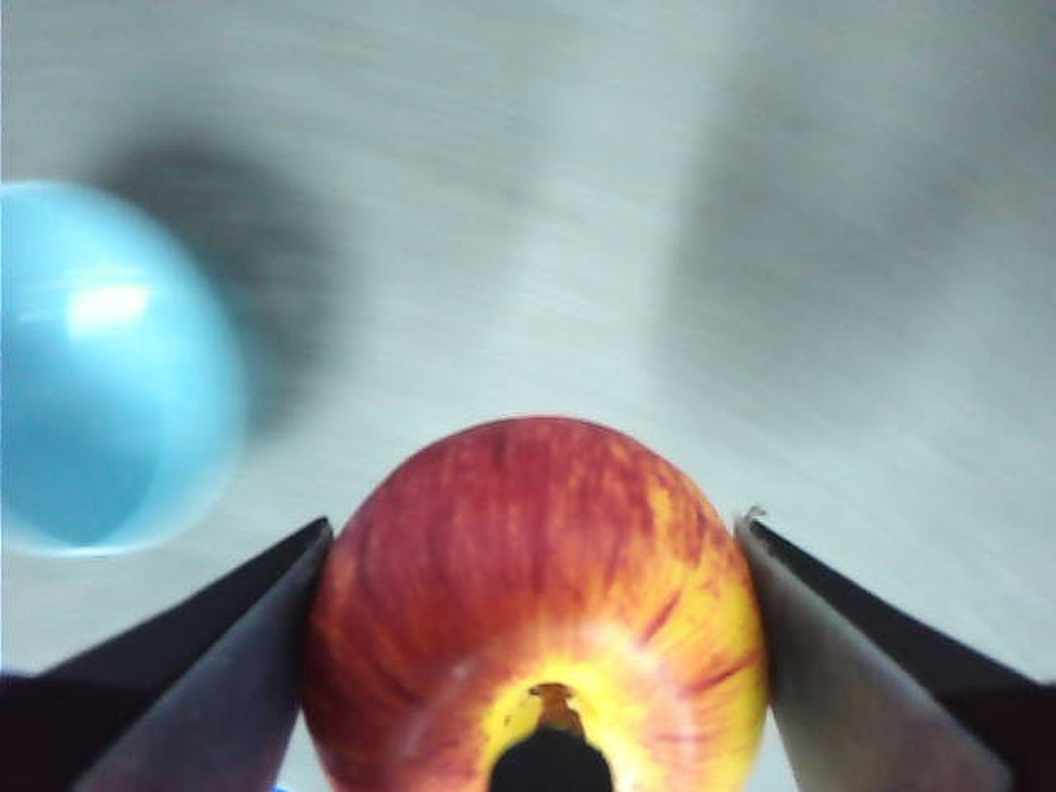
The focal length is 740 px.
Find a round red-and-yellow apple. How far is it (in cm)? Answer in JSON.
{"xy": [537, 573], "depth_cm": 9.4}
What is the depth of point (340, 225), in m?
0.266
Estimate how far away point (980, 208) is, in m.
0.223
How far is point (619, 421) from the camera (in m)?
0.258
